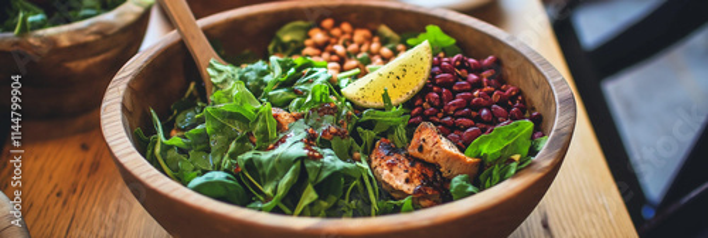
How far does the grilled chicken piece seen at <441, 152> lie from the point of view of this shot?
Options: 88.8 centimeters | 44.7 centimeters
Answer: 44.7 centimeters
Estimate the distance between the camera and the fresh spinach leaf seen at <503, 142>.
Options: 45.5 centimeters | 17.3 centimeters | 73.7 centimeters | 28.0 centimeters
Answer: 45.5 centimeters
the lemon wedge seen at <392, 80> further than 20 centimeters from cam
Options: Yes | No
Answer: Yes
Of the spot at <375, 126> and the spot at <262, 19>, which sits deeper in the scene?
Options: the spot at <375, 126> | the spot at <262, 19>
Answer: the spot at <262, 19>
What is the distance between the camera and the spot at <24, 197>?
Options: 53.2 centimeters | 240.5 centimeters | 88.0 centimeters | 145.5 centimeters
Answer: 53.2 centimeters
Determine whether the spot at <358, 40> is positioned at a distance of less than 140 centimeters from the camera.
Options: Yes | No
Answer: Yes
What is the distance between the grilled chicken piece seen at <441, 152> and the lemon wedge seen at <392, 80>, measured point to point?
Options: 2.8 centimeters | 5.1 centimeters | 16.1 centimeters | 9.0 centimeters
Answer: 9.0 centimeters
